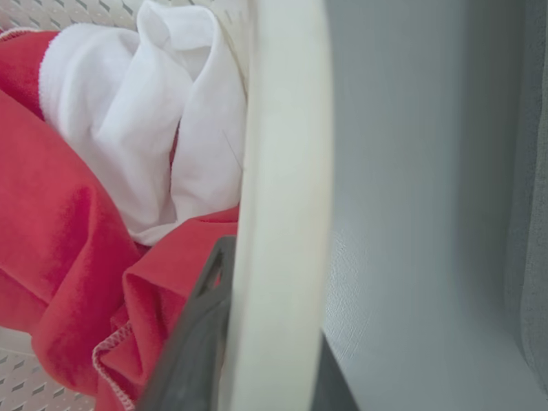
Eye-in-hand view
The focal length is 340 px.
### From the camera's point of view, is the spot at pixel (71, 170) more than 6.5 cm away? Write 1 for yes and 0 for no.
1

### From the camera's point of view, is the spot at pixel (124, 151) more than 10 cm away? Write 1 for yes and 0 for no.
1

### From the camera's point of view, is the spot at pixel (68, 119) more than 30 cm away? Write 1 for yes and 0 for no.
0

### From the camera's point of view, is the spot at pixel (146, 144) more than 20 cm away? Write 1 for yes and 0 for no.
0

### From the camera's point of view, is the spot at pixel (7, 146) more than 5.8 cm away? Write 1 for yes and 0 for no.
1

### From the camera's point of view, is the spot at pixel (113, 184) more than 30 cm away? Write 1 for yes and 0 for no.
0

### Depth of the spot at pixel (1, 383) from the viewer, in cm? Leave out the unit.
15.6

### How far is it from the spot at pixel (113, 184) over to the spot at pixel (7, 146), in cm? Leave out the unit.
4.0

